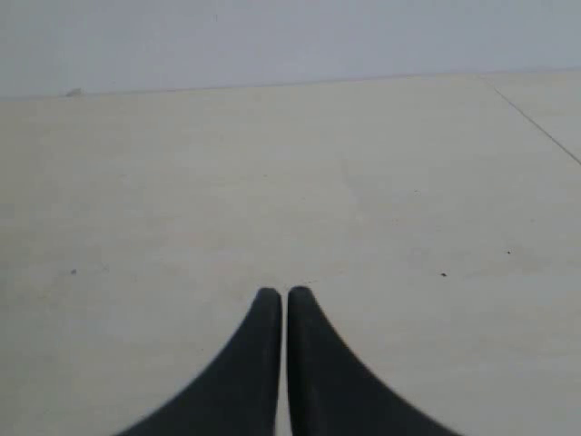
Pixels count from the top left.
the point at (329, 364) depth value: 80 mm
camera range to the point at (251, 255): 367 mm
lens-to-point at (559, 197) distance: 427 mm
the point at (264, 337) range from camera: 89 mm
true distance the point at (342, 329) to the point at (507, 183): 252 mm
the point at (153, 114)/the point at (507, 183) farther from lens: the point at (153, 114)
measured depth of the point at (342, 329): 307 mm
straight-line distance the point at (264, 337) to the point at (153, 114): 541 mm
